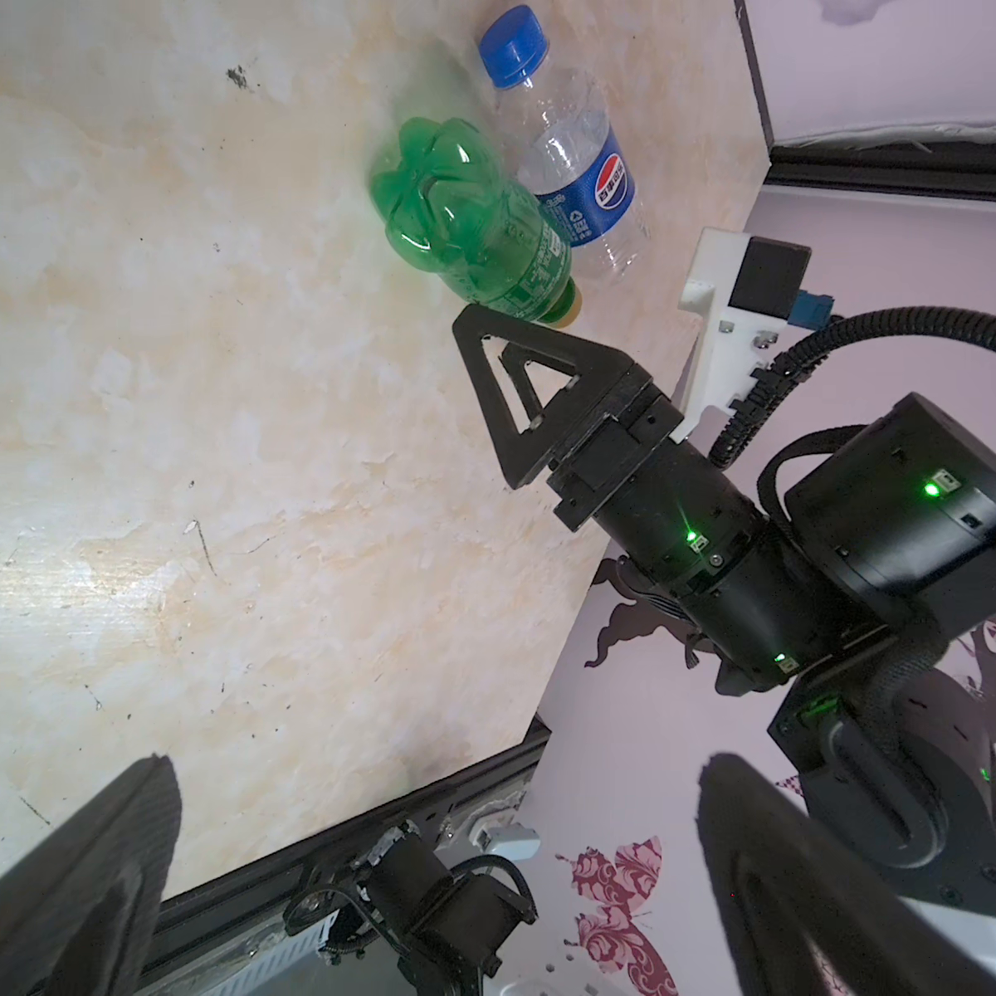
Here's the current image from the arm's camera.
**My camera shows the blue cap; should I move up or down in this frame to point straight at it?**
up

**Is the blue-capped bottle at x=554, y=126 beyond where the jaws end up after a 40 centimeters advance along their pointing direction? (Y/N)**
N

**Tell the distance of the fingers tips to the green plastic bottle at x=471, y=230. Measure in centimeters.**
23.8 centimeters

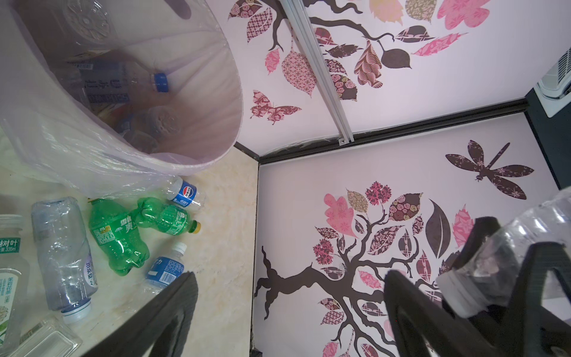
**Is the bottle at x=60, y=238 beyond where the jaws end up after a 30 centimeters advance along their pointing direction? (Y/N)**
N

